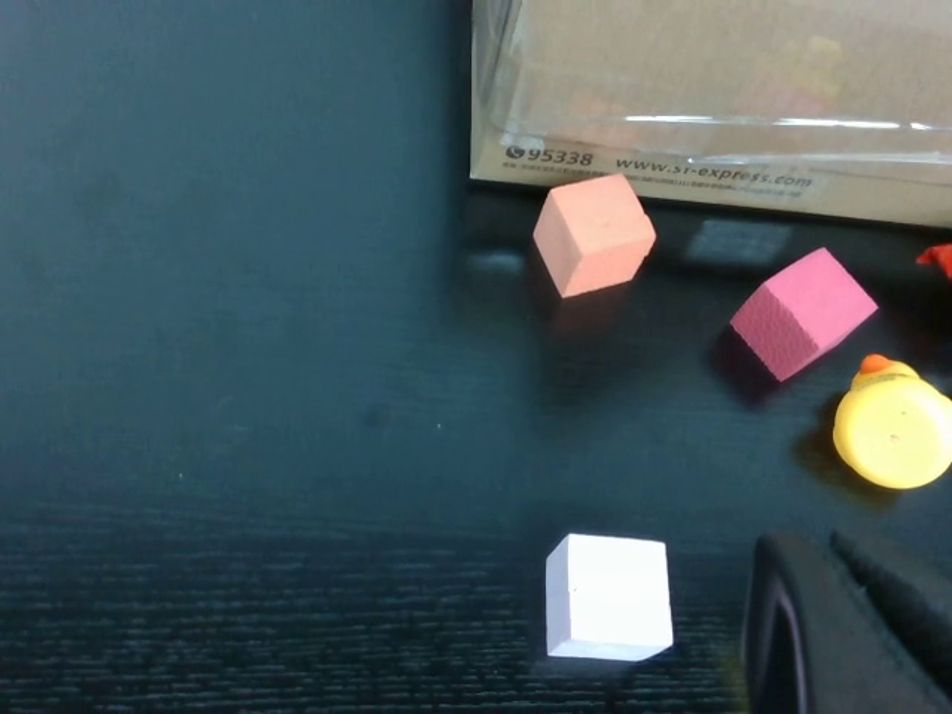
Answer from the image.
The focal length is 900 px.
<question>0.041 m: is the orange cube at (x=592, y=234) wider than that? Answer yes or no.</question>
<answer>Yes.</answer>
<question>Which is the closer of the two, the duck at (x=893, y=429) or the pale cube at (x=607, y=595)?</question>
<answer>The pale cube.</answer>
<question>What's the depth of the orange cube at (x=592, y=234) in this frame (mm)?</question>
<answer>375 mm.</answer>
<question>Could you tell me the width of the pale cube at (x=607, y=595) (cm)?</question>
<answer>4.5 cm.</answer>
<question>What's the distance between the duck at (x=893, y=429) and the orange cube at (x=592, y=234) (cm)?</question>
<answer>14.2 cm.</answer>
